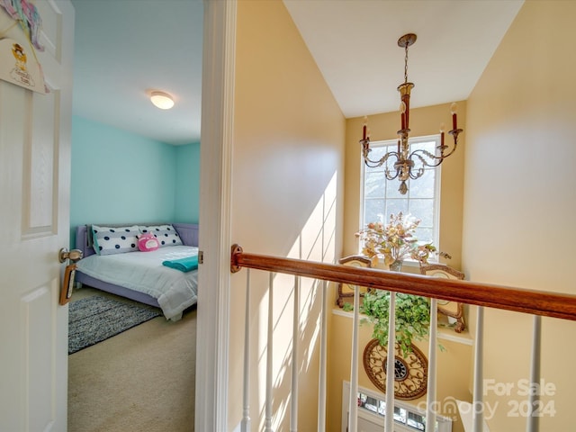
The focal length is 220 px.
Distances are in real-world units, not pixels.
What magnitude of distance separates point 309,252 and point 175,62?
214 centimetres

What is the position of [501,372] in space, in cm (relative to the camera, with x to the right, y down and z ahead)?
(139, 101, 141)

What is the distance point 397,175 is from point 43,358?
2.28 m

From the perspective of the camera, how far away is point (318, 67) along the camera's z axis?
2051mm

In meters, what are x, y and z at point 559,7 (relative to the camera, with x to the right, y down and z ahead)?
(1.30, -1.00, 1.04)

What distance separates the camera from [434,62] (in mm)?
1947

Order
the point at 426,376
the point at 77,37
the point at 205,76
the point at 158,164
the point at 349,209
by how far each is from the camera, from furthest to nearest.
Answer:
the point at 158,164
the point at 349,209
the point at 426,376
the point at 77,37
the point at 205,76

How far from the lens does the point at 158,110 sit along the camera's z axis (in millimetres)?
3074

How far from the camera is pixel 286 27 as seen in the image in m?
1.47

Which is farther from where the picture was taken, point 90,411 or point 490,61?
point 490,61

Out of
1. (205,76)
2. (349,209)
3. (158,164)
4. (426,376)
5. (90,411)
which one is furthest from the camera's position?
(158,164)

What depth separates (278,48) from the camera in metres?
1.38

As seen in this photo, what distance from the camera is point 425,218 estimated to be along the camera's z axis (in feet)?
9.18

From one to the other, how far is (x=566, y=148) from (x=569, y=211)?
29 cm

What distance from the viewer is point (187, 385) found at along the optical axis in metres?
1.49

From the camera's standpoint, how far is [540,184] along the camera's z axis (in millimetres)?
1150

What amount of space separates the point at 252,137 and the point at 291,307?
119cm

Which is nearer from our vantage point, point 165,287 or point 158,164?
point 165,287

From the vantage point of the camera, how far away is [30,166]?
0.74 metres

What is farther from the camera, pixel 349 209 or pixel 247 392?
pixel 349 209

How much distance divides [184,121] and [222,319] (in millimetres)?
3437

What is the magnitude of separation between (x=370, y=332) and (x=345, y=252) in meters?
1.13

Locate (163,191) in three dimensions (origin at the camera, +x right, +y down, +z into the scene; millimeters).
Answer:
(-2617, -520, 4574)
